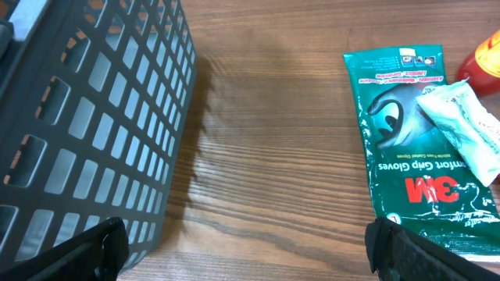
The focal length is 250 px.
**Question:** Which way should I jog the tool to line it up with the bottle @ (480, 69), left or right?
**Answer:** right

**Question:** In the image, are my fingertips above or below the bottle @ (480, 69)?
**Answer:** below

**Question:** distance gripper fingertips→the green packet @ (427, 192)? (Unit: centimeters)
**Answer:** ~29.9 centimeters

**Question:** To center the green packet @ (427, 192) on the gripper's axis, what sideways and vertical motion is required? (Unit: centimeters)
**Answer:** 21.3 centimeters right, 11.6 centimeters down

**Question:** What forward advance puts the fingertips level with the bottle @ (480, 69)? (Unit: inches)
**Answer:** ~9.9 inches

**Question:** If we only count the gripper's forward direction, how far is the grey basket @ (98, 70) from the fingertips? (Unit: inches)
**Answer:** ~4.3 inches

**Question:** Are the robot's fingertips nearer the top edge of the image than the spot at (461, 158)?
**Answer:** no

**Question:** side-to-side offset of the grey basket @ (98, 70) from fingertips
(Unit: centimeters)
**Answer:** 10.7 centimeters left

